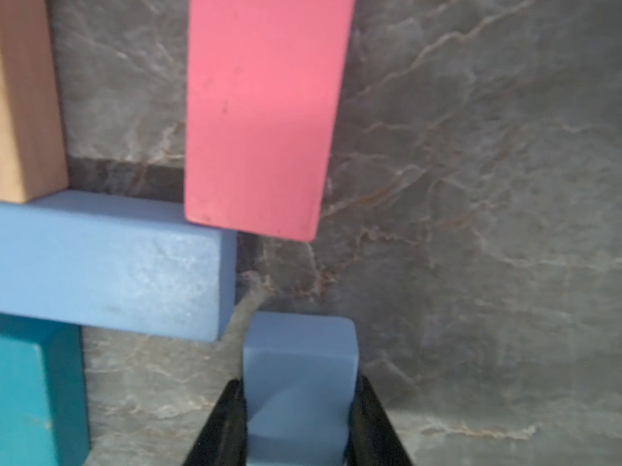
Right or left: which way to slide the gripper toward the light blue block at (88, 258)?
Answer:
Left
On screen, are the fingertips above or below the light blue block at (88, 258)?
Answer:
Below
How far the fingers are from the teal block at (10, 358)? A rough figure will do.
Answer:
8cm
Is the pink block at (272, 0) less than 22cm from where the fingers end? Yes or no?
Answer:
Yes
